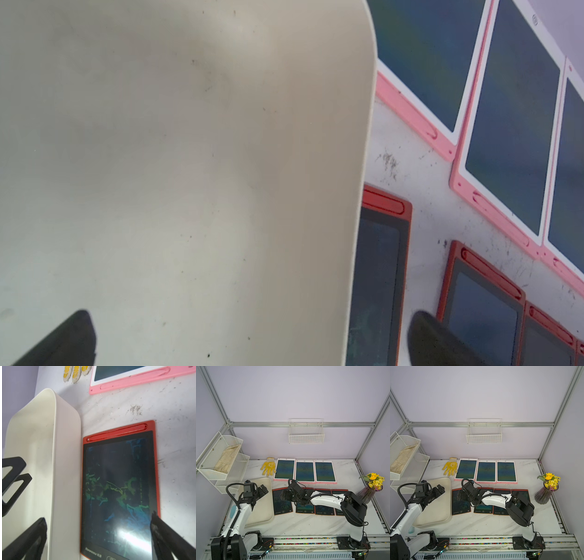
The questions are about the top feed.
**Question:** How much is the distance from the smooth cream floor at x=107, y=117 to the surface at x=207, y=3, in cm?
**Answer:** approximately 9.0 cm

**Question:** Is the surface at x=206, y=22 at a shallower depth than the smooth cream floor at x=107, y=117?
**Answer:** no

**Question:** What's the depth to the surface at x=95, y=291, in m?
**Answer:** approximately 0.149 m

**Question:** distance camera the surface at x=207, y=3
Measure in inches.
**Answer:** approximately 7.1 in

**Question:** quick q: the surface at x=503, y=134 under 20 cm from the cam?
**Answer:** no

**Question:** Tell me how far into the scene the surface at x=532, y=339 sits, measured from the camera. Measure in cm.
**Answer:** approximately 40.4 cm

